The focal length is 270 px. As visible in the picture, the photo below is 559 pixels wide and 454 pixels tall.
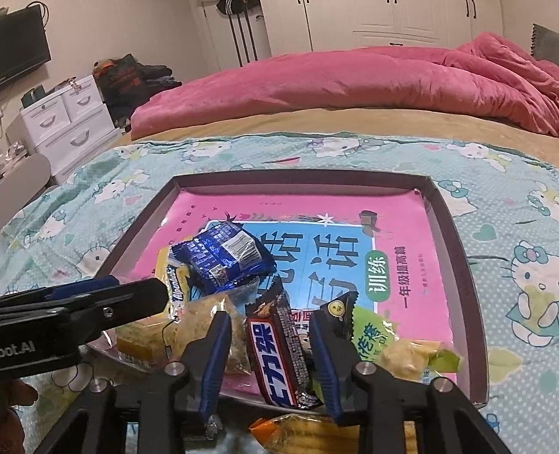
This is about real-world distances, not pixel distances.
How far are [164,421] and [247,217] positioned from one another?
232 millimetres

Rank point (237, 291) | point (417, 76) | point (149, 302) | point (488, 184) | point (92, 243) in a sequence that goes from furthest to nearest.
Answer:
1. point (417, 76)
2. point (92, 243)
3. point (488, 184)
4. point (237, 291)
5. point (149, 302)

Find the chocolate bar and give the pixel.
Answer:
(277, 357)

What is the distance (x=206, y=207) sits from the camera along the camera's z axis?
11.66 inches

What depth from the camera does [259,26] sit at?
7.985ft

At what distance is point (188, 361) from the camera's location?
7.8 cm

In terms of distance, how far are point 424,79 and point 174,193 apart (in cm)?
59.1

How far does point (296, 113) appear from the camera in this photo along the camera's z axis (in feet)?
1.661

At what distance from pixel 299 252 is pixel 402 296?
0.093 m

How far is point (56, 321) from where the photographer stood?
0.187 feet

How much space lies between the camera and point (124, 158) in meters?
0.496

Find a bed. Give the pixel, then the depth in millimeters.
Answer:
[361, 130], 415 millimeters

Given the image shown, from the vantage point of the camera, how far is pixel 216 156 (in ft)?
1.318

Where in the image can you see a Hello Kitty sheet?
(533,259)

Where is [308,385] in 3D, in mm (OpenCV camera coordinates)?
(15, 80, 116)

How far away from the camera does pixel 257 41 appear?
2578 millimetres

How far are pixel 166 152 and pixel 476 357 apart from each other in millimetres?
543

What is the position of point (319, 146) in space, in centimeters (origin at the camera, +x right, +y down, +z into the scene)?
(6.1, -12.2, 38.4)

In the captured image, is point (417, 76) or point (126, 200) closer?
point (126, 200)

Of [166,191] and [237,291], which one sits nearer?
[237,291]
